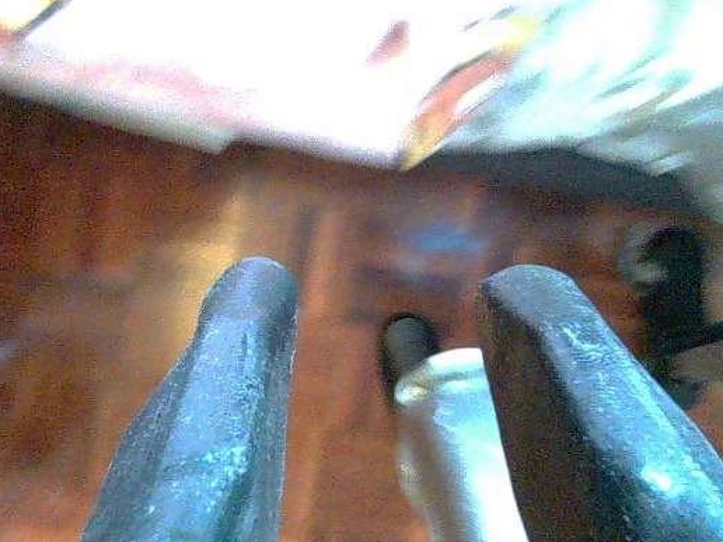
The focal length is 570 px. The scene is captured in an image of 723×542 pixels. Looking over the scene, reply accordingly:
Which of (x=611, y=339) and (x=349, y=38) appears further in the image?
(x=349, y=38)

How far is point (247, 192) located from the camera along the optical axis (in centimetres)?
64.9

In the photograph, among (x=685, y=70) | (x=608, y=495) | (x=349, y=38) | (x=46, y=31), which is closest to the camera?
(x=608, y=495)

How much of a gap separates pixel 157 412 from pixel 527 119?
0.270m

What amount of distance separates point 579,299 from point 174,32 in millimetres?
182

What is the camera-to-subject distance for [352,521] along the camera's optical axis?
2.187 feet

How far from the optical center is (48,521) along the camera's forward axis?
69.5cm

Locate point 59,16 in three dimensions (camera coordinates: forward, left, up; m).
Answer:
(0.206, 0.114, 0.096)

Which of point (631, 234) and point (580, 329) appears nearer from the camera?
point (580, 329)

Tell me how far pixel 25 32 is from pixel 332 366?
0.500 meters

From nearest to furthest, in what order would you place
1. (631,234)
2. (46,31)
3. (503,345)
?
1. (503,345)
2. (46,31)
3. (631,234)

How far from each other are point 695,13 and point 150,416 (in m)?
0.246

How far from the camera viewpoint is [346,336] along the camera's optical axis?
0.658 m

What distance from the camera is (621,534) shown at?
57mm

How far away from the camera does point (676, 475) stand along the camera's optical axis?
56mm

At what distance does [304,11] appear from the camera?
0.188 m

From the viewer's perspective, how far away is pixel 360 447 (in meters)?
0.663

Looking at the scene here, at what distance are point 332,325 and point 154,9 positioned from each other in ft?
1.596

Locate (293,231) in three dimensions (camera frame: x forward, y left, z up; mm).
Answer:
(651, 79, 45)

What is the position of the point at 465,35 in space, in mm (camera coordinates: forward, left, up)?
(184, -34, 78)

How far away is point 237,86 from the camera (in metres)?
0.213

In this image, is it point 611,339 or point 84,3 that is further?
point 84,3

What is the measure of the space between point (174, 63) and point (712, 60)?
0.713 ft
